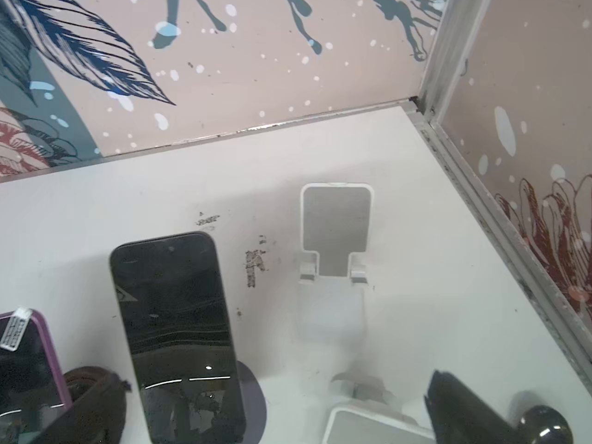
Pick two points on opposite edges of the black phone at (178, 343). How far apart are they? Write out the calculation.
True size ≈ 7.1 cm
Endpoints: (130, 355), (230, 332)
Size in the image = sqrt((230 - 130)^2 + (355 - 332)^2) = 103 px
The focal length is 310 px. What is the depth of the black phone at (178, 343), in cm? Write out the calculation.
Depth = focal length * true size / size in the image = 310 * 7.1 / 103 = 21.4 cm
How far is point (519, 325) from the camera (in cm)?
31.7
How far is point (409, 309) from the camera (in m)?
0.333
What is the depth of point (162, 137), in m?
0.521
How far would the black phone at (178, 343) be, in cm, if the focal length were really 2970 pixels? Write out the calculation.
Depth = focal length * true size / size in the image = 2970 * 7.1 / 103 = 204.7 cm
